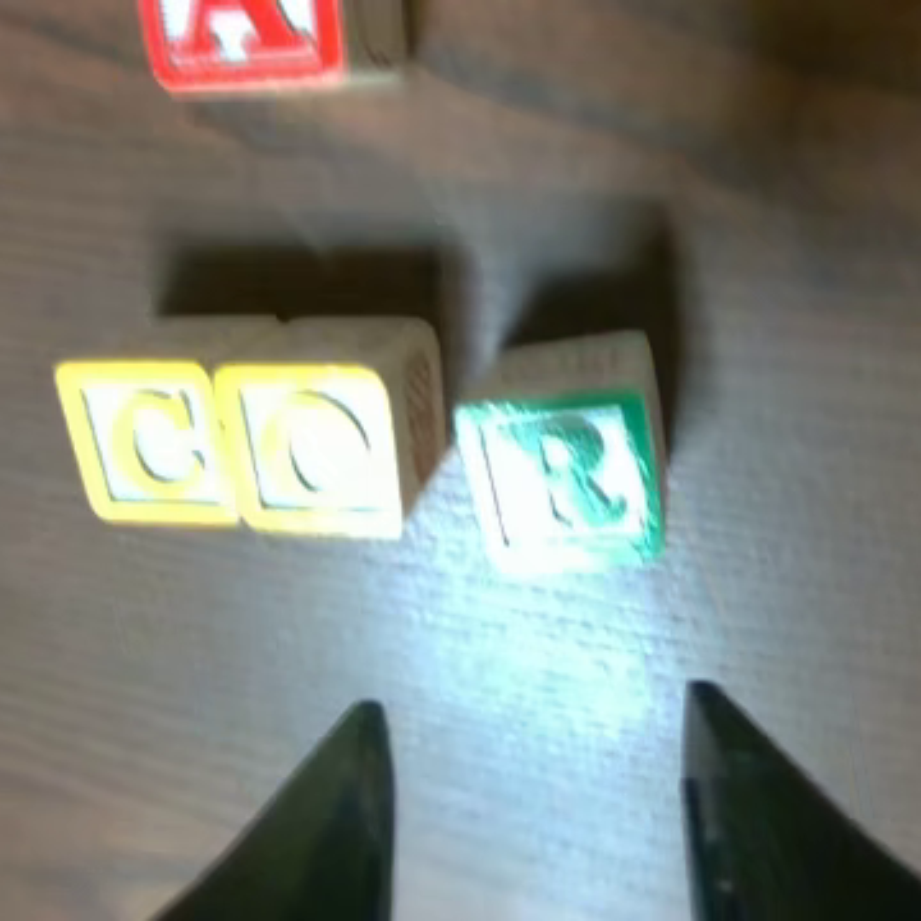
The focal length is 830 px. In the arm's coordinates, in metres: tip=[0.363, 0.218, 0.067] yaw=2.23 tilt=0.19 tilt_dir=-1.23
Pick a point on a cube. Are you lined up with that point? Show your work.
Cube: pixel (331, 405)
Going straight down, the gripper lands at: (564, 574)
Error right in the image ≈ -0.039 m
Error up in the image ≈ 0.026 m
Image right, in the arm's axes = (cos(yaw), sin(yaw)) = (cos(2.23), sin(2.23)) = (-0.612, 0.790)
Image up, in the arm's axes = (-sin(yaw), cos(yaw)) = (-0.790, -0.612)
Move = error right × image right + error up × image up = -0.039 × (-0.612, 0.790) + 0.026 × (-0.790, -0.612) = (0.003, -0.047) m
Goal = tip + move = (0.363, 0.218) + (0.003, -0.047) = (0.366, 0.171) m
Length of the move = √(0.003² + (-0.047)²) = 0.047 m
Lined up (within 0.02 m)? 0.047 ≥ 0.02, so no
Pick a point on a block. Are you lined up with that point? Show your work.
Block: pixel (558, 423)
Going straight down, the gripper lands at: (564, 574)
Error right in the image ≈ -0.001 m
Error up in the image ≈ 0.026 m
Image right, in the arm's axes = (cos(yaw), sin(yaw)) = (cos(2.23), sin(2.23)) = (-0.612, 0.790)
Image up, in the arm's axes = (-sin(yaw), cos(yaw)) = (-0.790, -0.612)
Move = error right × image right + error up × image up = -0.001 × (-0.612, 0.790) + 0.026 × (-0.790, -0.612) = (-0.020, -0.017) m
Goal = tip + move = (0.363, 0.218) + (-0.020, -0.017) = (0.343, 0.201) m
Length of the move = √((-0.020)² + (-0.017)²) = 0.026 m
Lined up (within 0.02 m)? 0.026 ≥ 0.02, so no
